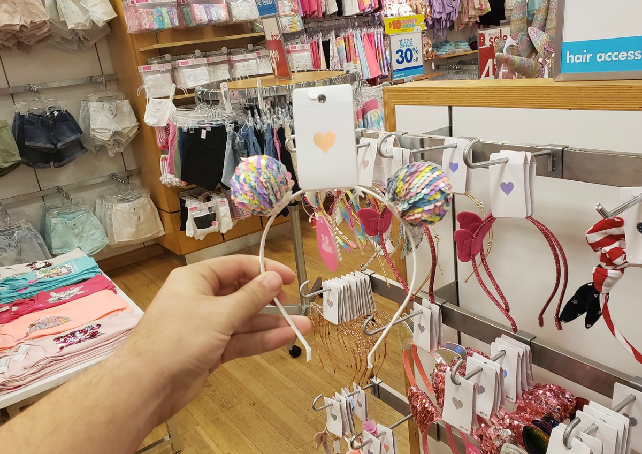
How far is pixel [632, 105] from the pink round tag at [327, 244]? -> About 0.39 metres
How far is the hanging garment tag at [325, 138] from the sequin pom pom headband at [400, 199]? -> About 0.08 metres
How far is pixel [617, 138] from pixel [631, 202]? -> About 0.14 metres
The sequin pom pom headband at [400, 199] is how far from the camera? -> About 0.60 metres
how much deeper in the frame is the pink round tag at [327, 244] than the hanging garment tag at [325, 138] -> About 0.32 metres
Camera distance of pixel [617, 138]? -> About 0.78 metres
the depth at pixel [632, 105]? -> About 0.75 metres
